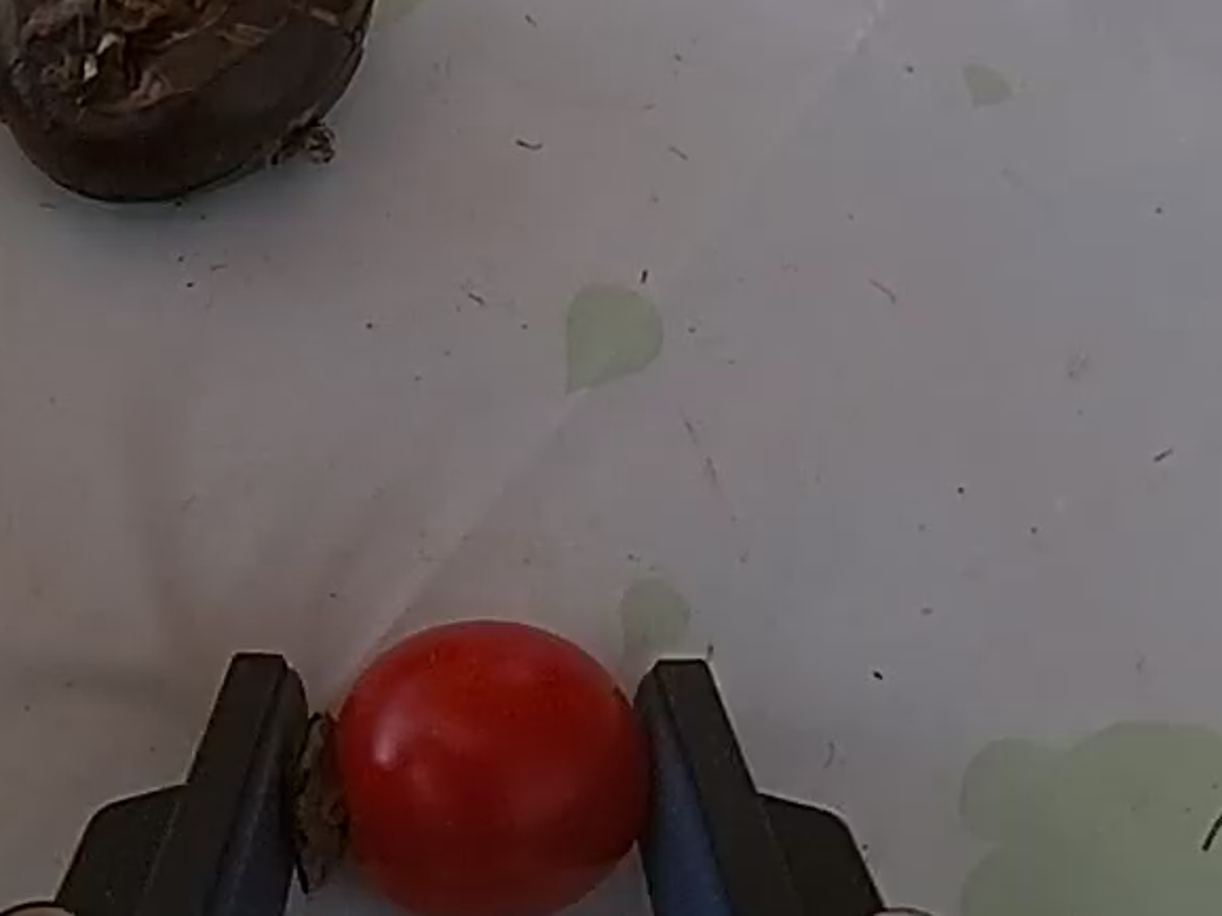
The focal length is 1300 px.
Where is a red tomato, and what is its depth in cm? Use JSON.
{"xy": [488, 748], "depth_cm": 10.4}
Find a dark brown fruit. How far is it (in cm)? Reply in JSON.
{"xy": [172, 24], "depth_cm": 12.9}
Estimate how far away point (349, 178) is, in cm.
14.6
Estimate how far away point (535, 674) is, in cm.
10.8
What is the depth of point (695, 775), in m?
0.10
